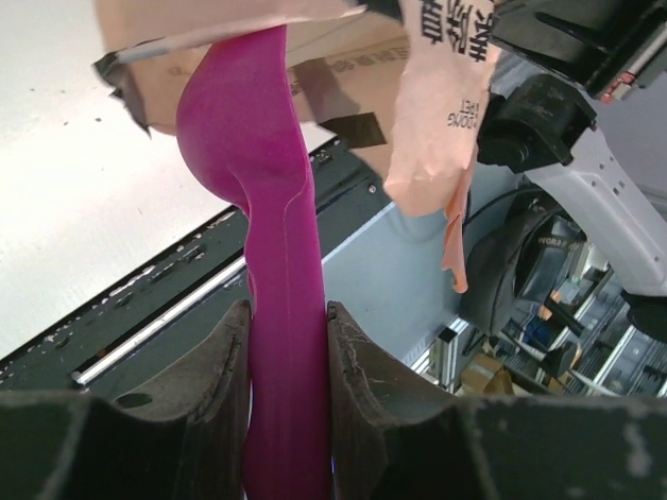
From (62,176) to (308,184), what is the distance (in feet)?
0.67

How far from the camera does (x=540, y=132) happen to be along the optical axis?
1.419ft

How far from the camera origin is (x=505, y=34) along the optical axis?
29.2 centimetres

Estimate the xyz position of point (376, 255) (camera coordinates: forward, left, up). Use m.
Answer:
(0.583, -0.052, -0.007)

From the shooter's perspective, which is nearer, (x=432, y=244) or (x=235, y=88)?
(x=235, y=88)

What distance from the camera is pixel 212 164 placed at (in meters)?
0.15

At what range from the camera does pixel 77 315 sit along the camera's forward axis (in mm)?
314

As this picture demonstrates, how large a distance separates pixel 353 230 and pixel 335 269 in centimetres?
4.9

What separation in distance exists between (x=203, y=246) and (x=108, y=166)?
107mm

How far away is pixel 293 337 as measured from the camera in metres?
0.12

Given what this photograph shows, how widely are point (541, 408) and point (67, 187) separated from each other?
0.31 meters

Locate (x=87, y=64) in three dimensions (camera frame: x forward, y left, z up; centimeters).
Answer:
(25.4, 14.4, 10.9)

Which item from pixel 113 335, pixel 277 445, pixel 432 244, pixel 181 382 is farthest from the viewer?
pixel 432 244

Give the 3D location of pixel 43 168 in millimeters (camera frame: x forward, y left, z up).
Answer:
(259, 174, 49)

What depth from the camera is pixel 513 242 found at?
2.524ft

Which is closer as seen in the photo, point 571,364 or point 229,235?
point 229,235

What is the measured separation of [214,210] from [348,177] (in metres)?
0.16

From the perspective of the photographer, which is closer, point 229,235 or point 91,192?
point 91,192

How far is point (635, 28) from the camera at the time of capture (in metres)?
0.27

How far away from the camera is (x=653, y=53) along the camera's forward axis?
0.28 meters

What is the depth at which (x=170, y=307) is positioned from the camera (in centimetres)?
37.5

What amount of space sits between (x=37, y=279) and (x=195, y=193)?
4.94 inches

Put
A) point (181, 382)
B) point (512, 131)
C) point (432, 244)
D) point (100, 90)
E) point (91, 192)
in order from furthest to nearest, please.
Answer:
point (432, 244)
point (512, 131)
point (91, 192)
point (100, 90)
point (181, 382)
